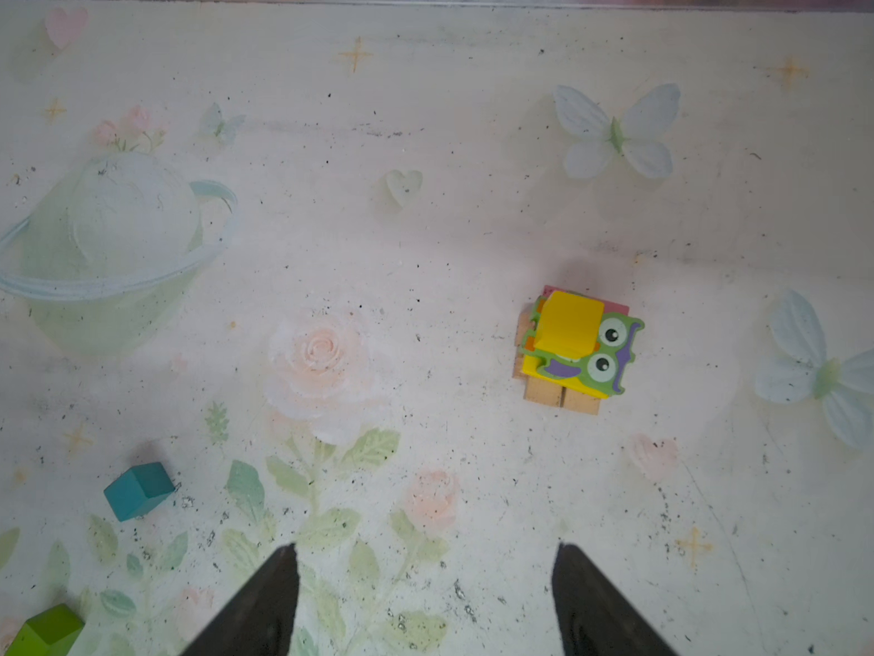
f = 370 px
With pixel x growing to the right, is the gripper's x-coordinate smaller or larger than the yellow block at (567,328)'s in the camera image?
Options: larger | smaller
smaller

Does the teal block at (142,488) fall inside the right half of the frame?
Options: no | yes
no

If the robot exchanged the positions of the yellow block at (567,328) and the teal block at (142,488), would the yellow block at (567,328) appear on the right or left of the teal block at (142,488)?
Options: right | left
left

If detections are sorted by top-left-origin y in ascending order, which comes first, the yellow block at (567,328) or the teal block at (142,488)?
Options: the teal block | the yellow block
the yellow block

